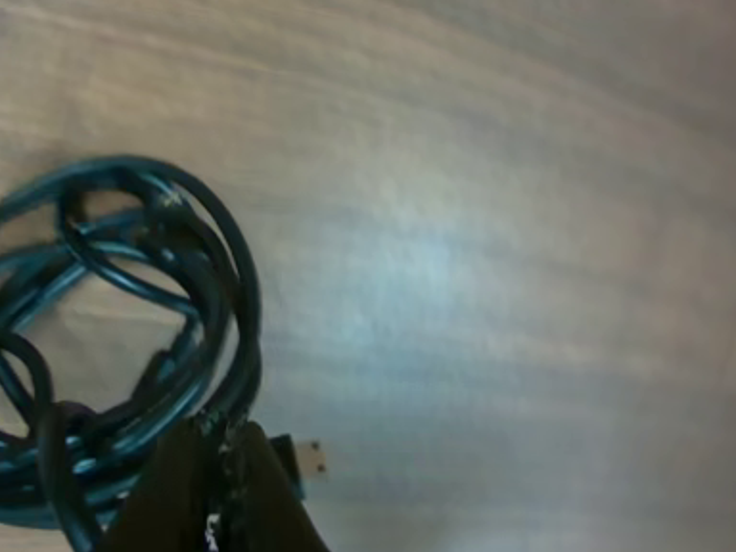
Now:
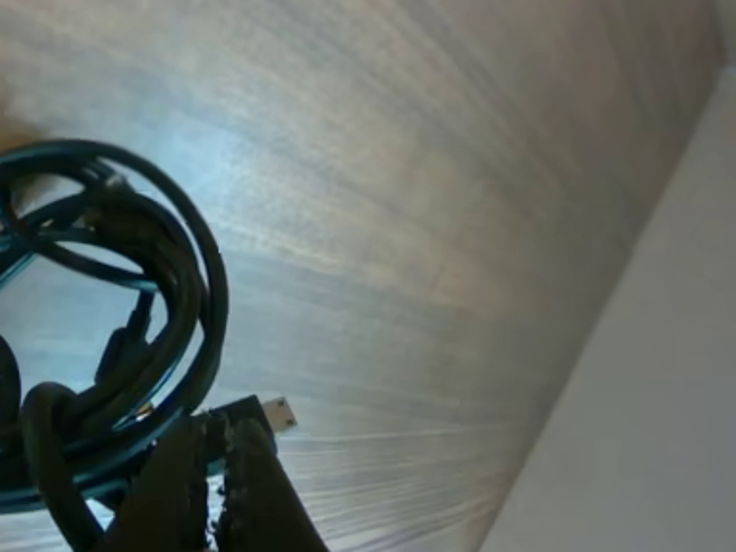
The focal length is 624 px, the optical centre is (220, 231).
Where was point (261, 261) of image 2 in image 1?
[497, 367]
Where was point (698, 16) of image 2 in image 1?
out of view
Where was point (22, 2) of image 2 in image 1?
[240, 174]
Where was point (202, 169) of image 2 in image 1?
[418, 285]
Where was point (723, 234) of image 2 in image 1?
out of view
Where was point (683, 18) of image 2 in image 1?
out of view
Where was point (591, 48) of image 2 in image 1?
out of view
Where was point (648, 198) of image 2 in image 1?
out of view
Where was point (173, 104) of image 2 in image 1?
[381, 230]
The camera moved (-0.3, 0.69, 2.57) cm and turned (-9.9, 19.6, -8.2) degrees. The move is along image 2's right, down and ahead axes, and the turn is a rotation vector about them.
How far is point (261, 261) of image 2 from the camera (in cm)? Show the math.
Match in image 1: (497, 367)
Lens distortion: small
Corrected for the turn = (497, 367) rotated by (9.9, -19.6, 8.2) degrees = (252, 270)
Disparity in x = 252 - 261 = -9 px, too small to triangulate
Depth ~ 33.7 cm
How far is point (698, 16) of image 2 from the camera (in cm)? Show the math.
Match in image 1: out of view, so can't triangulate
Depth ~ 63.6 cm
